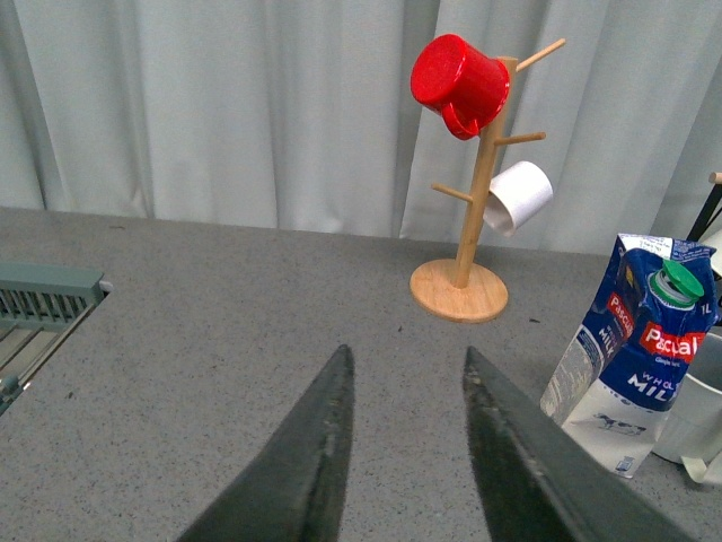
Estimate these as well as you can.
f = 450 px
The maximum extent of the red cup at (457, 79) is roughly 9.4 centimeters.
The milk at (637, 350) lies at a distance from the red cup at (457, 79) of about 26.4 centimeters.
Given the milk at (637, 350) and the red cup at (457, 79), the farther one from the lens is the red cup.
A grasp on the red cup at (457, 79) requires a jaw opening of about 6.7 centimeters.
